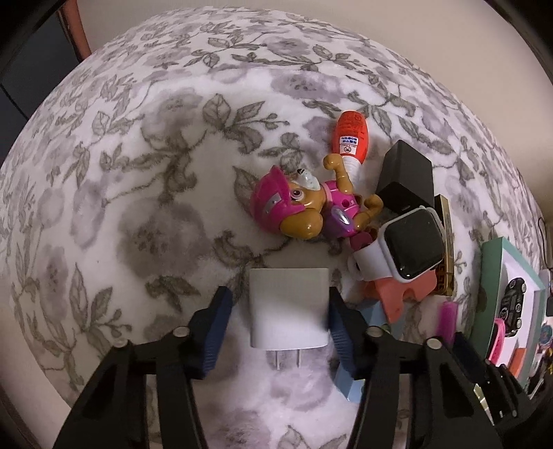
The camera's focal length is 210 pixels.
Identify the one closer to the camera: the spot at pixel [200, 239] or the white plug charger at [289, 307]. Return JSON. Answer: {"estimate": "white plug charger at [289, 307]"}
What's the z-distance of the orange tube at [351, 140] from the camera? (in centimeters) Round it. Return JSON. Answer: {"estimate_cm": 14}
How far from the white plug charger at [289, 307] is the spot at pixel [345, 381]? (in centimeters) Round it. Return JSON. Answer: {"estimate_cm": 6}
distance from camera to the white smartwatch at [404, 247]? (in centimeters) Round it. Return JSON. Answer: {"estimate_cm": 9}
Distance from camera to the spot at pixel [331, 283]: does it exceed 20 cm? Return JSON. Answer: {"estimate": false}
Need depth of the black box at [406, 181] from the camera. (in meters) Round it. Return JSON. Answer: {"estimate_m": 0.12}
